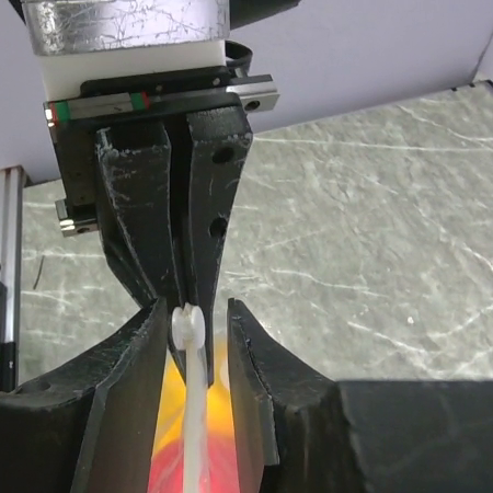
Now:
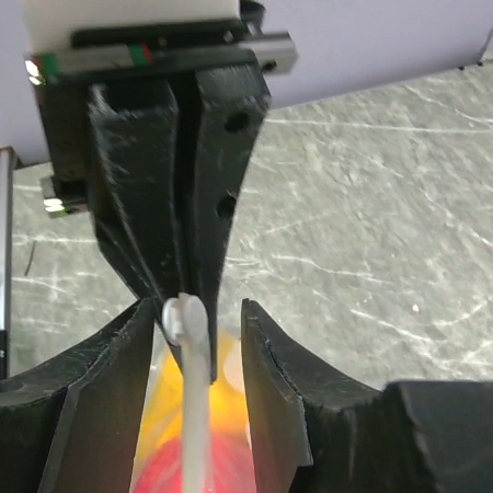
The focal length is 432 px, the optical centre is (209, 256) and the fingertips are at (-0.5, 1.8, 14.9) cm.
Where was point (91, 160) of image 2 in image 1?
[99, 188]
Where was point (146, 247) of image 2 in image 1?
[147, 263]
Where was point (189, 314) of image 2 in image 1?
[193, 322]
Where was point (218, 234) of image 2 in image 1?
[212, 252]
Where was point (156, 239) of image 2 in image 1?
[156, 256]
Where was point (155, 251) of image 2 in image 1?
[155, 267]
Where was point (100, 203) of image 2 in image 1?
[107, 224]
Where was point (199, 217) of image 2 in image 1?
[194, 237]
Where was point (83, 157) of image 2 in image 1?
[92, 185]
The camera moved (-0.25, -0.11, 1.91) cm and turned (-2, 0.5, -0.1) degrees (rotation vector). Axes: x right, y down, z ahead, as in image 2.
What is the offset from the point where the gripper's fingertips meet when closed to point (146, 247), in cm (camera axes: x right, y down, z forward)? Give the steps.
Match in image 1: (147, 263)
Lens distortion: small
With the camera's turn undone = (147, 263) rotated by (2, -0.5, 0.1) degrees = (143, 248)
Shift in x = 143 - 146 = -3 px, too small to triangulate
Depth ≈ 14.6 cm
Right of the camera = (x - centre x) · depth / focal length = (146 - 209) · 14.6 / 432 = -2.1 cm
Down from the camera = (y - centre y) · depth / focal length = (247 - 256) · 14.6 / 432 = -0.3 cm
From the fingertips = (right, down, depth) - fingertips = (-2.1, -0.3, 14.6) - (-0.5, 1.8, 14.9) = (-1.6, -2.1, -0.3) cm
Would closing now pinch that exact spot? maybe
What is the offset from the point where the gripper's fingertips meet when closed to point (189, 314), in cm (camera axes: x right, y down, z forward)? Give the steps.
Match in image 1: (193, 322)
Lens distortion: small
With the camera's turn undone = (193, 322) rotated by (2, -0.5, 0.1) degrees = (189, 307)
Shift in y = 307 - 314 = -7 px, too small to triangulate
Depth ≈ 15.6 cm
Right of the camera = (x - centre x) · depth / focal length = (189 - 209) · 15.6 / 432 = -0.7 cm
Down from the camera = (y - centre y) · depth / focal length = (314 - 256) · 15.6 / 432 = 2.1 cm
From the fingertips = (right, down, depth) - fingertips = (-0.7, 2.1, 15.6) - (-0.5, 1.8, 14.9) = (-0.2, 0.3, 0.7) cm
Would closing now pinch that exact spot? yes
